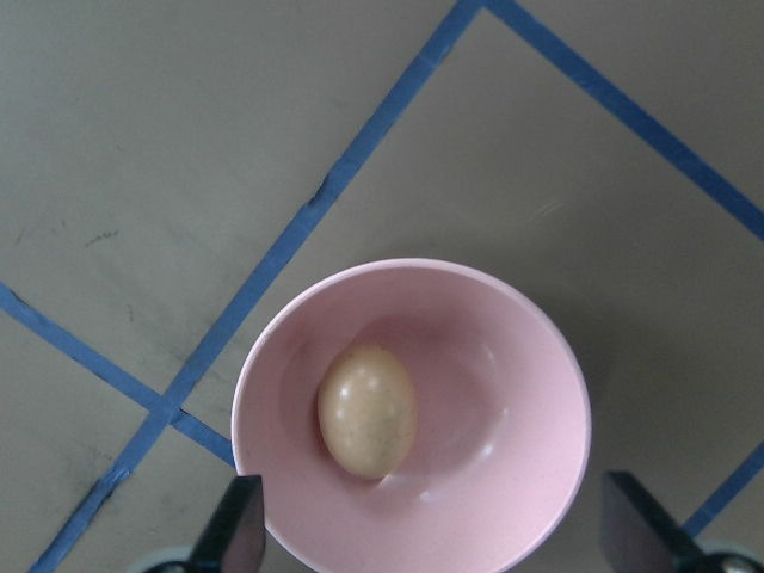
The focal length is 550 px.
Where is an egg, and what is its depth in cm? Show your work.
Pixel: (367, 410)
Edge pixels: (360, 347), (374, 480)
Span in pixels = sqrt((374 - 360)^2 + (480 - 347)^2) = 134 px
Actual span: about 5.8 cm
Depth = focal length * actual span / span in pixels = 550 * 5.8 / 134 = 23.8 cm
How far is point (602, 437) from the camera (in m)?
0.27
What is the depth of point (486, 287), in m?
0.20
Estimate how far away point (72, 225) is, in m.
0.26
